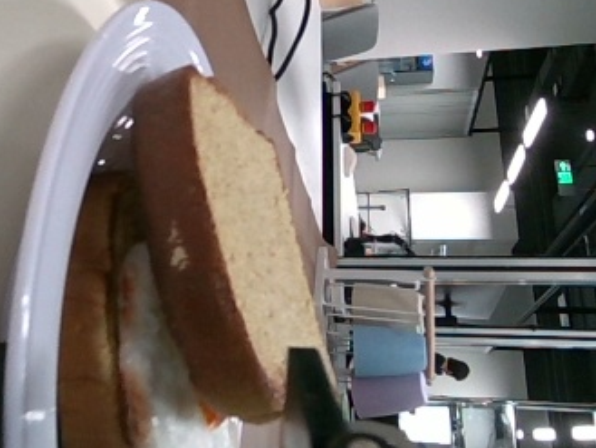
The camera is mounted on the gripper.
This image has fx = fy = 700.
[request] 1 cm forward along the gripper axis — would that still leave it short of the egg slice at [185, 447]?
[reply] yes
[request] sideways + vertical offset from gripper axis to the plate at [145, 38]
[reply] 0.2 in to the left / 3.4 in up
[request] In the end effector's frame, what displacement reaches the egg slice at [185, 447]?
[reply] 0.3 in to the right / 1.0 in down / 1.1 in forward
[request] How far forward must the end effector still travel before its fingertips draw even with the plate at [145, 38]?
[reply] approx. 2.2 in
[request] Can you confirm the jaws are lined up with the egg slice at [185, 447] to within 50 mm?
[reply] yes
